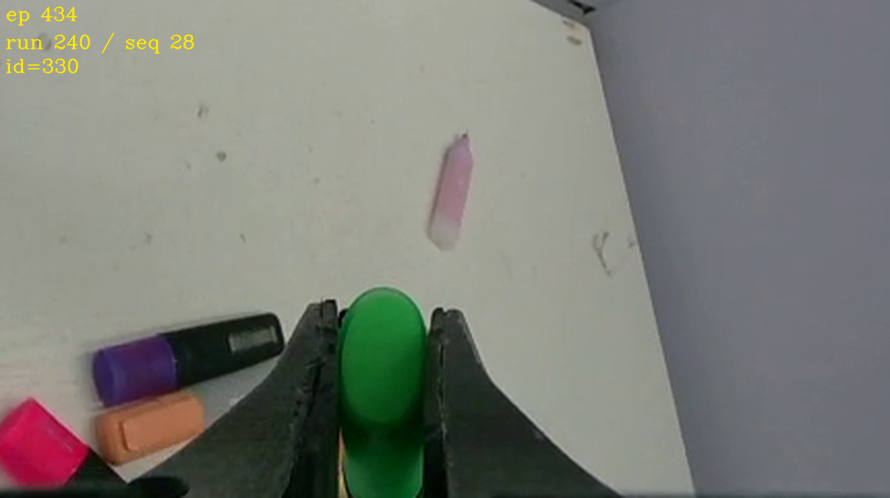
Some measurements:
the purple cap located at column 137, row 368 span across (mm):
24
